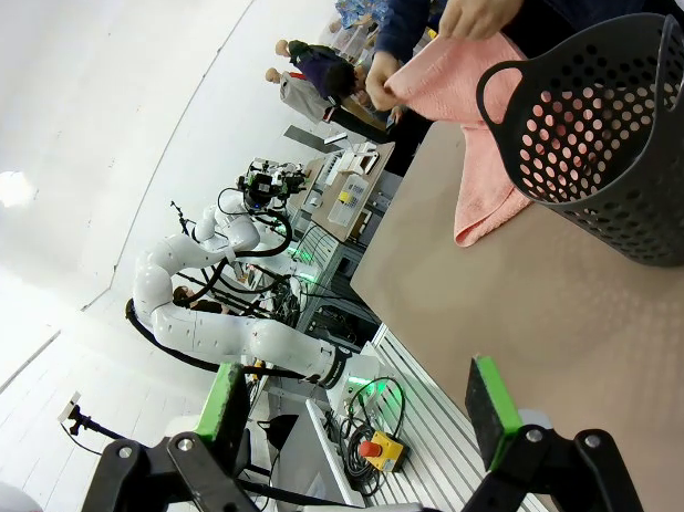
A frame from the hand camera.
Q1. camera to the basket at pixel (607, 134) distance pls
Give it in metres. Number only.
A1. 0.430

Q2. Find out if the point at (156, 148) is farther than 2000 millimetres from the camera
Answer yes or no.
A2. Yes.

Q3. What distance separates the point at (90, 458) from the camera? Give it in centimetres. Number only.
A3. 165.8

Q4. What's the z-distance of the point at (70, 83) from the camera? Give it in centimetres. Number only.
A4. 304.6

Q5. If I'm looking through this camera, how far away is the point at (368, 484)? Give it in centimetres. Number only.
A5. 91.7

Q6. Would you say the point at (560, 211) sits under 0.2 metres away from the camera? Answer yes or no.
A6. No.

